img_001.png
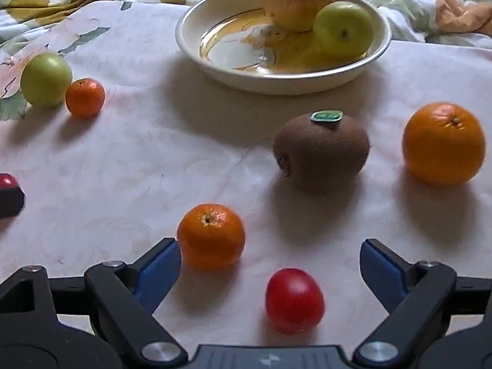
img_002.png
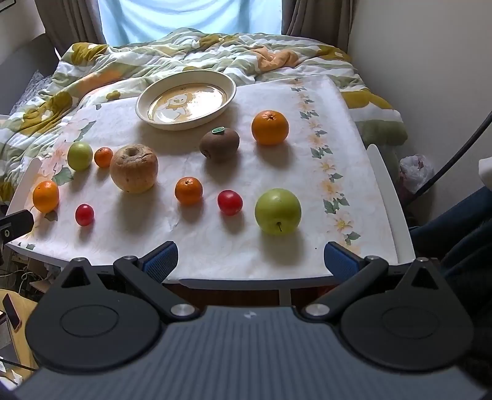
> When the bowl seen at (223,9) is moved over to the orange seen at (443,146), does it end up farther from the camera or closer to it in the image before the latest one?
closer
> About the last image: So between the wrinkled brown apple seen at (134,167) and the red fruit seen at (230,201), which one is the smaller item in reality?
red fruit
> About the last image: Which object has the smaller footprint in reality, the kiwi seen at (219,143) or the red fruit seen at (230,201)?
red fruit
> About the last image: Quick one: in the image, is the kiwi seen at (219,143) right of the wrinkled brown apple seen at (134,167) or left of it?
right
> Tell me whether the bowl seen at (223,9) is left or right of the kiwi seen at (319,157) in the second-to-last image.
left
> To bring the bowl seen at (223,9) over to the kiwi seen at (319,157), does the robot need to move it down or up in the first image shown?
down
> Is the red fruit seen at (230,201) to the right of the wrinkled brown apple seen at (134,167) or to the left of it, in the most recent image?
right
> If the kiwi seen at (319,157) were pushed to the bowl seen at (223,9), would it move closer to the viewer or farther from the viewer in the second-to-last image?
farther
